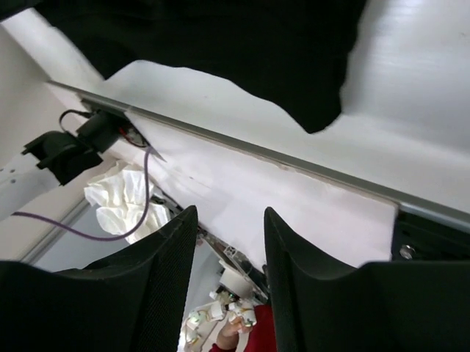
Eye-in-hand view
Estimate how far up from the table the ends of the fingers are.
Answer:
100 millimetres
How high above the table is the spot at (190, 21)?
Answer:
18 millimetres
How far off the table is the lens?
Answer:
138 millimetres
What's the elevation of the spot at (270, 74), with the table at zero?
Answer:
16 millimetres
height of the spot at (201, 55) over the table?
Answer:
18 millimetres
